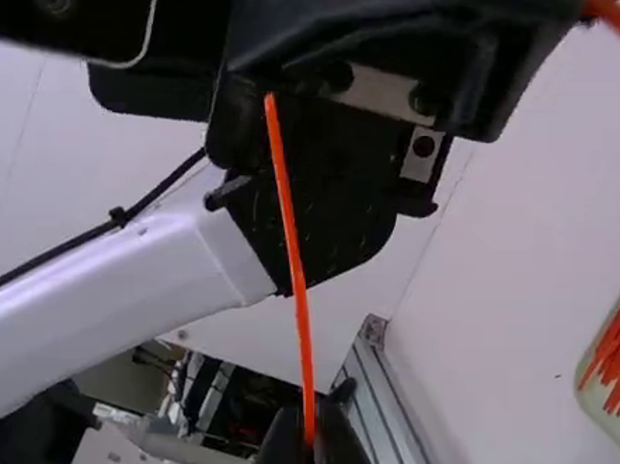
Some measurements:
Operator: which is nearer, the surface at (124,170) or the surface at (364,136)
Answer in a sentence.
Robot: Of the two, the surface at (124,170) and the surface at (364,136), the one nearest the camera is the surface at (364,136).
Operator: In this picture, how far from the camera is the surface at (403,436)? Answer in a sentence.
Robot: As far as I can tell, the surface at (403,436) is 0.634 m from the camera.
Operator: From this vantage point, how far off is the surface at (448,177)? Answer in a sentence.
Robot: The distance between the lens and the surface at (448,177) is 0.826 m.
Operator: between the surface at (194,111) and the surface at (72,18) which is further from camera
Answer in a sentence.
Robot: Of the surface at (194,111) and the surface at (72,18), the more remote from the camera is the surface at (194,111).
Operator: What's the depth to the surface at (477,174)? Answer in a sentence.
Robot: As far as I can tell, the surface at (477,174) is 0.781 m from the camera.
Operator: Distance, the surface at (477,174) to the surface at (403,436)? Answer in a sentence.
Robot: The straight-line distance between the surface at (477,174) and the surface at (403,436) is 0.374 m.
